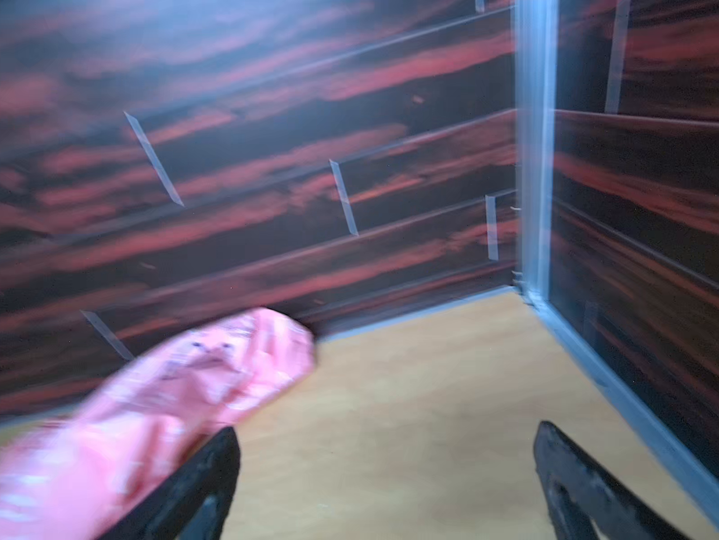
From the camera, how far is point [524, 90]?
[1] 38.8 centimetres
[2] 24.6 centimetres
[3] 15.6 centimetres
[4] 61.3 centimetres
1

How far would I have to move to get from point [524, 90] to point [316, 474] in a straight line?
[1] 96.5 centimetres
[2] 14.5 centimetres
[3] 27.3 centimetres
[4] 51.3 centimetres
4

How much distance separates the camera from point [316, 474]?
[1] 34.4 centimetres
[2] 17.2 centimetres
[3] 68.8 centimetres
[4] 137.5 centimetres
1

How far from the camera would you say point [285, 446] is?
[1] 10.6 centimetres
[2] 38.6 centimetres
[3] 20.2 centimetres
2

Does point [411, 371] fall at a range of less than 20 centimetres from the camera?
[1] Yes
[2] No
2

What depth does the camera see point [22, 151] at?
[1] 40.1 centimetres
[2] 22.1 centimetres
1

